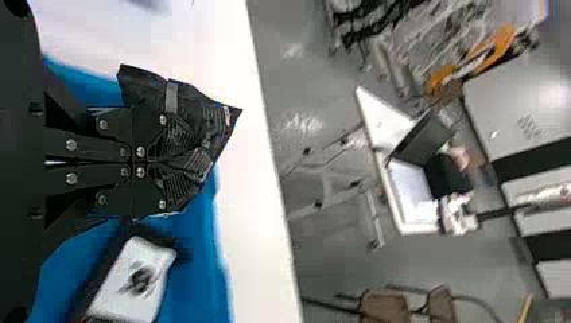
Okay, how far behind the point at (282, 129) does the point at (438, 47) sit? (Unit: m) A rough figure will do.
3.0m
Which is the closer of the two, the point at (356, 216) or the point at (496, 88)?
the point at (356, 216)
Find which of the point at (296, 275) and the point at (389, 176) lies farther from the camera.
the point at (296, 275)
